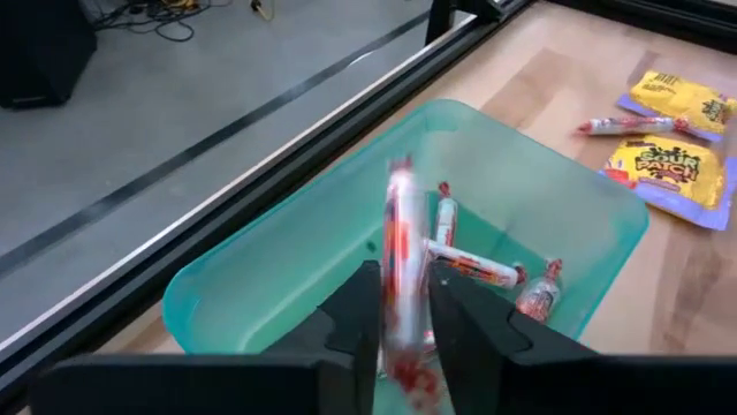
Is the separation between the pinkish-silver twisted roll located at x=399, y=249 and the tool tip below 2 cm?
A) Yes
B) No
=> A) Yes
